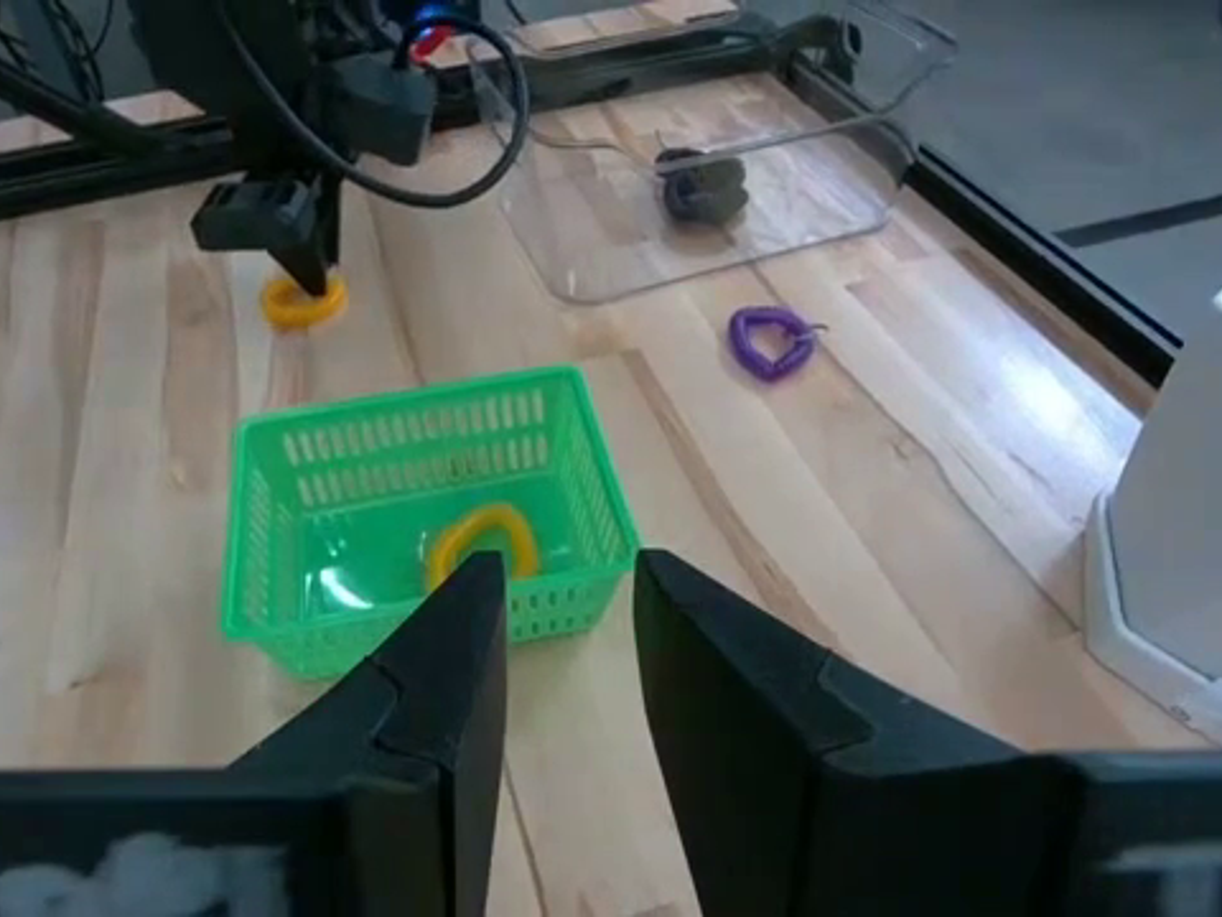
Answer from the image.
Input: Assuming the green basket @ (362, 472) stays put, should the purple keychain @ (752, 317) be carried down or up in the picture to reach it?
Output: Down
Input: If the robot picked up the purple keychain, would it need to carry it left or right to reach the green basket @ (362, 472)?
Output: Left
Input: Based on the image, is the purple keychain more than 2 centimeters across?
Output: Yes
